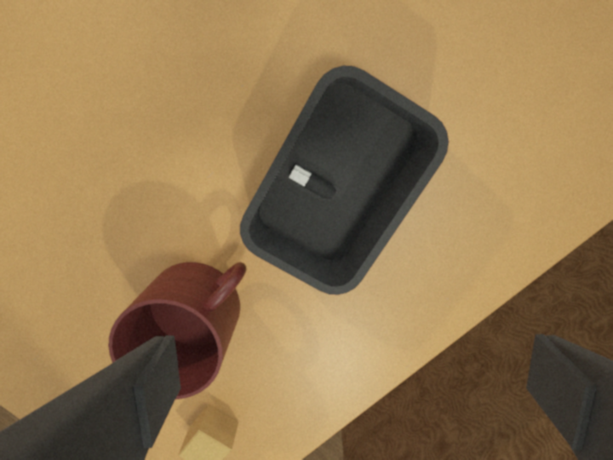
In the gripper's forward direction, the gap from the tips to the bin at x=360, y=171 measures 24.7 cm.
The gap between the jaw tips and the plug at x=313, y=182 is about 23.5 cm.
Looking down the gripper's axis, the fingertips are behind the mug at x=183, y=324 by 24.5 cm.
